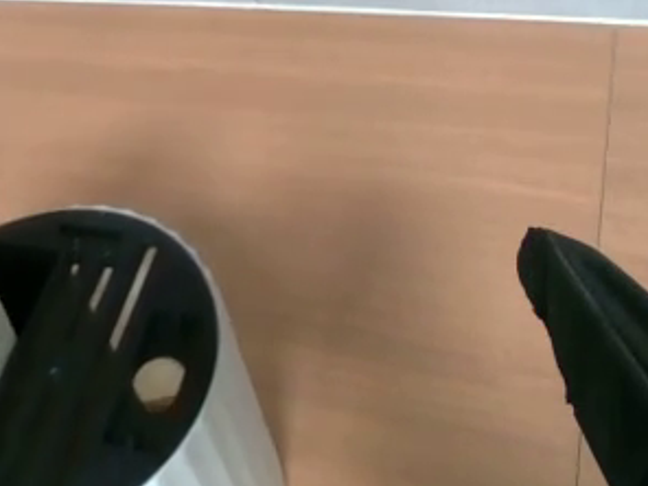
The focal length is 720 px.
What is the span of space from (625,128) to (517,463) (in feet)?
1.039

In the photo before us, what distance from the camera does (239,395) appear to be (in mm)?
305

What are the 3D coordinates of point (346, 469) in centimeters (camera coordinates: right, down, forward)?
(1.3, 14.1, 45.0)

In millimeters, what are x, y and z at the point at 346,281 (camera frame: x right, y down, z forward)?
(14, 29, 545)

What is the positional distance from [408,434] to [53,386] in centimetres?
26.1

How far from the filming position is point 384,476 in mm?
448

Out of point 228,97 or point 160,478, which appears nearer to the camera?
point 160,478

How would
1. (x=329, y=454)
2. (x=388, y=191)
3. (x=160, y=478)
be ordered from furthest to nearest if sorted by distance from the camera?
(x=388, y=191) > (x=329, y=454) > (x=160, y=478)

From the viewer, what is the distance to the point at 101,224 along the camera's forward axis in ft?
1.028

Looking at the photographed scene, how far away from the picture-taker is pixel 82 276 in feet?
0.982

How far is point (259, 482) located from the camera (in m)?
0.353

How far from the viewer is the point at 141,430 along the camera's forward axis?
0.255 m

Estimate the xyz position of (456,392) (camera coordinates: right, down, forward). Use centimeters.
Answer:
(8.3, 9.8, 48.3)

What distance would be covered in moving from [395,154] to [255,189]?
0.122 metres

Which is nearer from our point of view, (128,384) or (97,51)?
(128,384)

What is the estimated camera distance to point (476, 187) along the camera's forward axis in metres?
0.599

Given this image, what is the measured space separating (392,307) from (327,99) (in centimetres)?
23.9

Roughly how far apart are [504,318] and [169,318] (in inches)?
11.74

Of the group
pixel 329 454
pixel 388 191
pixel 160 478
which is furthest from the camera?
pixel 388 191

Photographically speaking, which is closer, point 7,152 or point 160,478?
point 160,478

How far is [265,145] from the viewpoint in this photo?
65.0 cm

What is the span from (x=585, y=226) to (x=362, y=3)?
30.2 centimetres

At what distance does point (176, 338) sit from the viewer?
279 mm
